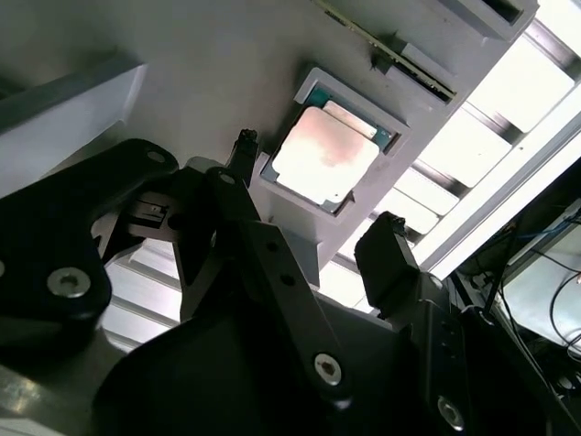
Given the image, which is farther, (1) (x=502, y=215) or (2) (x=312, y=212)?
(1) (x=502, y=215)

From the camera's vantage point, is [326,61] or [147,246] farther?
[147,246]

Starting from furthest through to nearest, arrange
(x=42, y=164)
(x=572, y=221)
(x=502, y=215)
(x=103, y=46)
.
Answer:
(x=572, y=221), (x=502, y=215), (x=103, y=46), (x=42, y=164)

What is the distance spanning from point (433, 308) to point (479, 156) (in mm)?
138

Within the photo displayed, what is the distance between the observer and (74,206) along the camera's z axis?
0.075 metres

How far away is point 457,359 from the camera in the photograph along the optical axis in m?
0.082

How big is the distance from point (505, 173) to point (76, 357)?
22.3cm

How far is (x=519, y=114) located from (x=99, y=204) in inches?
8.01

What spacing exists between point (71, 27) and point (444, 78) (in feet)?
0.552

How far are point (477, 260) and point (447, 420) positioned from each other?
1.343 m

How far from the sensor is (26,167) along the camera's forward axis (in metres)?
0.111

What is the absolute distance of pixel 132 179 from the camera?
0.295 ft

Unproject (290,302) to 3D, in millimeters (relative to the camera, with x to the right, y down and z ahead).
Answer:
(0, 17, 73)

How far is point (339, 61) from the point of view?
0.170 m

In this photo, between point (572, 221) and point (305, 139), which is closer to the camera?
point (305, 139)

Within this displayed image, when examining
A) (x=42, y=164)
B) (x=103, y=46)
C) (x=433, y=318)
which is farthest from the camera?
(x=103, y=46)

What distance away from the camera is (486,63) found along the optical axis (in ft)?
0.553

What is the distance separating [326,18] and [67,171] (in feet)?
0.425

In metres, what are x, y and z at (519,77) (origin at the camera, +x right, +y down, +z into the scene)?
(0.114, -0.070, 0.180)

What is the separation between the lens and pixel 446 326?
0.094 metres

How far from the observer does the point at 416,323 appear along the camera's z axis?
0.302ft

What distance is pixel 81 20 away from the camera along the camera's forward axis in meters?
0.163

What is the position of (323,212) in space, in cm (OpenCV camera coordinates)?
(1.8, -0.3, 20.0)
